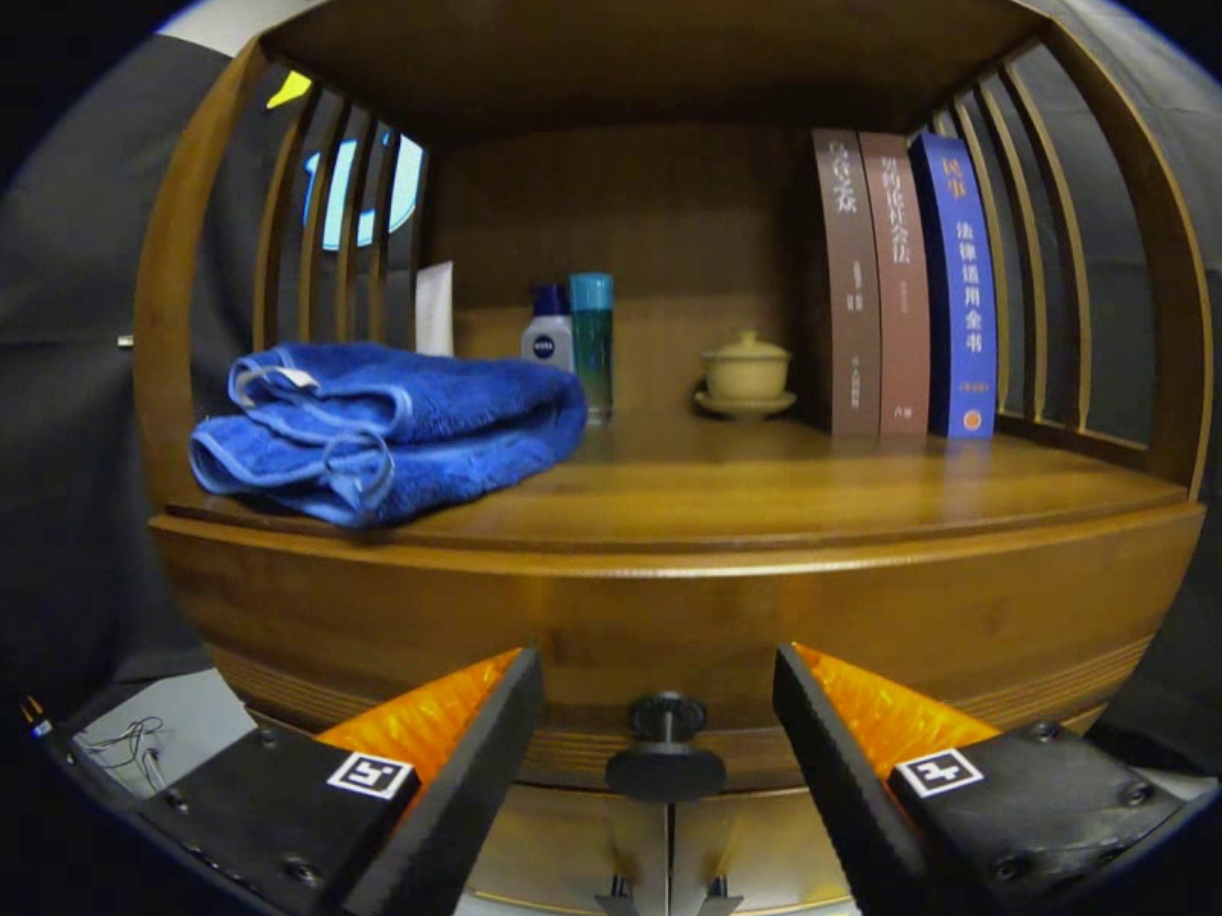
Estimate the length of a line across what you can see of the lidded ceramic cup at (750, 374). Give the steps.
Physical size ≈ 7.0 cm
Opposite edges: (702, 378), (787, 372)
Size in pixels = √((787 - 702)² + (378 - 372)²) = 85 px
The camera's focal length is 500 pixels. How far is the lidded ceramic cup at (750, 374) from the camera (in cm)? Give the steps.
Distance from the camera = focal length · physical size / size in pixels = 500 · 7.0 / 85 = 41.2 cm
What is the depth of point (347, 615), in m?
0.15
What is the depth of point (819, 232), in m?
0.32
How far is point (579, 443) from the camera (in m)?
0.33
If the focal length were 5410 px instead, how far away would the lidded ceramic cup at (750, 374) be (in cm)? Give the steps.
Distance from the camera = focal length · physical size / size in pixels = 5410 · 7.0 / 85 = 445.5 cm
